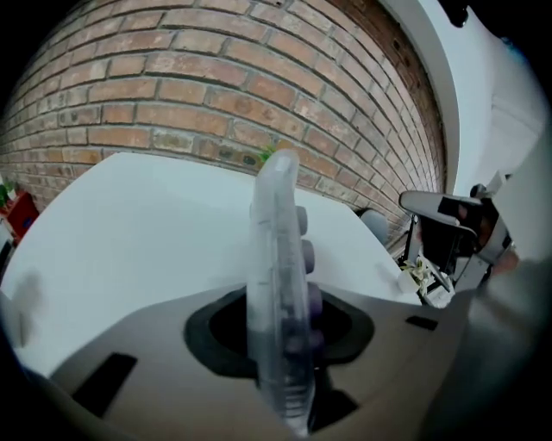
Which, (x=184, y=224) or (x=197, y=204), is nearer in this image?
(x=184, y=224)

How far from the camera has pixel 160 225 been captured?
0.14m

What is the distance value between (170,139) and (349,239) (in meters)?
0.50

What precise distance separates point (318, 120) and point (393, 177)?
508 mm

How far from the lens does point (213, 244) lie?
6.31 inches

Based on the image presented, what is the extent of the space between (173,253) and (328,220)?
1.099 feet

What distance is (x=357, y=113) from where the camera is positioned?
27.3 centimetres

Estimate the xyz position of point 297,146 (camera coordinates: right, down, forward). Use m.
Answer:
(0.058, -0.195, 0.317)

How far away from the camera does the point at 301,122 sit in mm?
276

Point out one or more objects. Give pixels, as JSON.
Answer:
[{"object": "calculator", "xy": [276, 259]}]

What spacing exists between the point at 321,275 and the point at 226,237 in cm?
15.6

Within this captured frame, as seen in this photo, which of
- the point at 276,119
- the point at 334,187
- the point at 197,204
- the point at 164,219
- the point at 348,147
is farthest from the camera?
the point at 334,187

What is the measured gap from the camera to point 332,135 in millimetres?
312

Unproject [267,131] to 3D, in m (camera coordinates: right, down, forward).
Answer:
(-0.020, -0.211, 0.275)

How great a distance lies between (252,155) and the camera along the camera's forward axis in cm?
30.5

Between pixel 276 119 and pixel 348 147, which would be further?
pixel 348 147

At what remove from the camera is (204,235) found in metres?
0.16

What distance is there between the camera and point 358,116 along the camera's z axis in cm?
28.1
